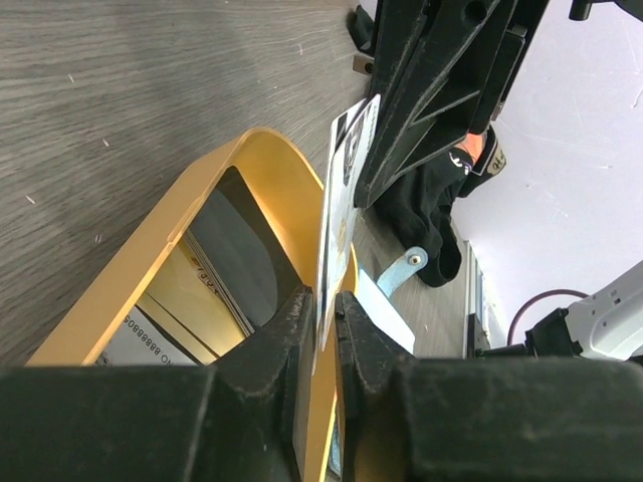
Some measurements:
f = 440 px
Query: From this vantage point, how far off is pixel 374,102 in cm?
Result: around 15.9 centimeters
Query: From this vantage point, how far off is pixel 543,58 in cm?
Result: around 63.8 centimeters
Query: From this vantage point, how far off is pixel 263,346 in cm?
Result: around 9.0 centimeters
